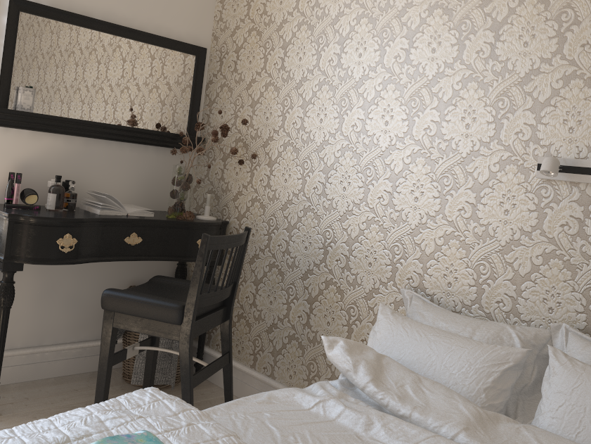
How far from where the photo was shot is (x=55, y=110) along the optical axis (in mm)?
2848

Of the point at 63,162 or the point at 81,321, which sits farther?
the point at 81,321

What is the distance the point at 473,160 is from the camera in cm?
221

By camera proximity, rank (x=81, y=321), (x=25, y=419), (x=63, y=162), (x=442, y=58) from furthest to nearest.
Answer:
1. (x=81, y=321)
2. (x=63, y=162)
3. (x=25, y=419)
4. (x=442, y=58)

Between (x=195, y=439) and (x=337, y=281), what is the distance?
55.2 inches

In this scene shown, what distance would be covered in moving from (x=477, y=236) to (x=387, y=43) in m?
0.88

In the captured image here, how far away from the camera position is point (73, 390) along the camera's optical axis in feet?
9.60

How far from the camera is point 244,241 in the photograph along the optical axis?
2.61m

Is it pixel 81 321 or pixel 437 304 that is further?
pixel 81 321

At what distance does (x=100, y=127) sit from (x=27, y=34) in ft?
1.74

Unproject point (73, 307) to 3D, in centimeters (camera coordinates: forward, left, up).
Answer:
(308, 109, -41)

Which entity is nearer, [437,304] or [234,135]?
[437,304]

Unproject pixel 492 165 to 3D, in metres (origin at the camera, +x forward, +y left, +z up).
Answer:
(2.16, -0.69, 0.20)

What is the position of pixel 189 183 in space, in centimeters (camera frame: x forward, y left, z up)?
(310, 53, 19)

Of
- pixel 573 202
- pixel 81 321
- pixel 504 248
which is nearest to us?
pixel 573 202

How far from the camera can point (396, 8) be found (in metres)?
2.47

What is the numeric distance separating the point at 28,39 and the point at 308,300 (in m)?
1.71

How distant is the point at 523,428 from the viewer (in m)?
1.62

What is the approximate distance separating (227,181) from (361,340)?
114 centimetres

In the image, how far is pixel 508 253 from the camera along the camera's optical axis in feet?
6.95

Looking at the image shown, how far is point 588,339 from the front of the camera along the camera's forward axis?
188 cm

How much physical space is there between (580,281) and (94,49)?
233 centimetres

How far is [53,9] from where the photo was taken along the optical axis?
275cm
